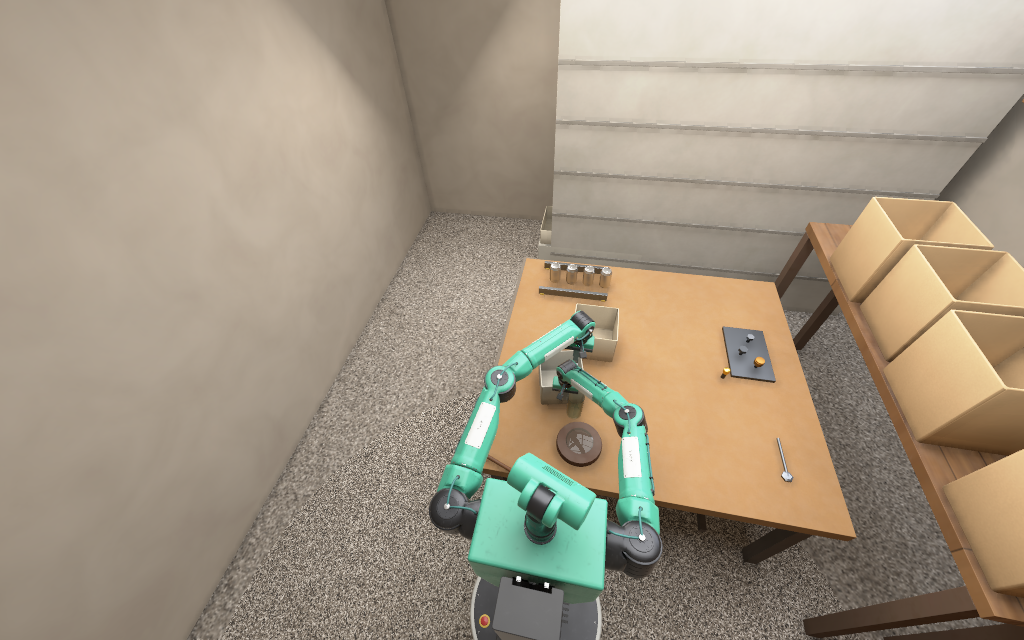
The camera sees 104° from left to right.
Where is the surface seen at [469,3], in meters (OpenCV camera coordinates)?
(-0.304, -2.261, 2.887)

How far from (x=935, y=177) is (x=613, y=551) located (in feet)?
9.392

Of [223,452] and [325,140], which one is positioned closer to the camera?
[223,452]

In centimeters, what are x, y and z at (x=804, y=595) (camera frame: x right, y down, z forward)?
(143.8, 135.4, 198.7)

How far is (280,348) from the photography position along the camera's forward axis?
235.7 centimetres

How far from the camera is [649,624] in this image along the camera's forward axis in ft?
6.355

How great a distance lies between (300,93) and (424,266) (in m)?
1.702

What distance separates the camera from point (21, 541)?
1309mm

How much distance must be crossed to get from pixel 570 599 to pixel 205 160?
218.9 centimetres

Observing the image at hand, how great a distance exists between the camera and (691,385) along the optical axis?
6.459 feet

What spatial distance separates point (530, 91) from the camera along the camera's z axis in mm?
3243

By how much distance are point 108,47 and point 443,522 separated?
6.273 feet

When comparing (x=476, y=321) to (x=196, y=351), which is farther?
(x=476, y=321)

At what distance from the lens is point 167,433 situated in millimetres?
1748

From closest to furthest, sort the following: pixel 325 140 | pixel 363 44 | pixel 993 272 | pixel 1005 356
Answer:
pixel 1005 356
pixel 993 272
pixel 325 140
pixel 363 44

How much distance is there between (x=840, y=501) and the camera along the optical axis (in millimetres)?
1596

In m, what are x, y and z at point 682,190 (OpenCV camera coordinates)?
(1.113, -0.846, 2.639)

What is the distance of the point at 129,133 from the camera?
146.9 centimetres

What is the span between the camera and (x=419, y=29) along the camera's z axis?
307.1 centimetres

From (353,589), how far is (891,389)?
260.3cm

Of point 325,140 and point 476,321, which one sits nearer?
point 325,140

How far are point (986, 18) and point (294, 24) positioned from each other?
10.791 feet

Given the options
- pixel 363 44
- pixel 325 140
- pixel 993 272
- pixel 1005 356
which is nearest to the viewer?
pixel 1005 356
